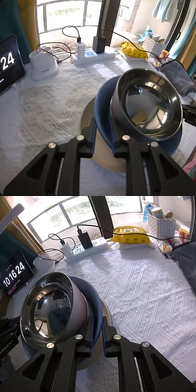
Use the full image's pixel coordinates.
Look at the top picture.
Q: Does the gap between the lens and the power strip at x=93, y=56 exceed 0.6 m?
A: No.
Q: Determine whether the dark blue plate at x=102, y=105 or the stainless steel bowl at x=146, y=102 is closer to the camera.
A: The dark blue plate is closer to the camera.
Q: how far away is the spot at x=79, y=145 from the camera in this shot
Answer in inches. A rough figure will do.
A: It's roughly 3 in from the lens.
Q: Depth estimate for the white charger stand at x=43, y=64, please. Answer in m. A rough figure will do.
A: About 0.26 m from the camera.
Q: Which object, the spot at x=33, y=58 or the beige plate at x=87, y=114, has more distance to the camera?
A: the spot at x=33, y=58
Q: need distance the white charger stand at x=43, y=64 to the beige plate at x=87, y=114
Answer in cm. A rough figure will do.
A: It comes to 23 cm.
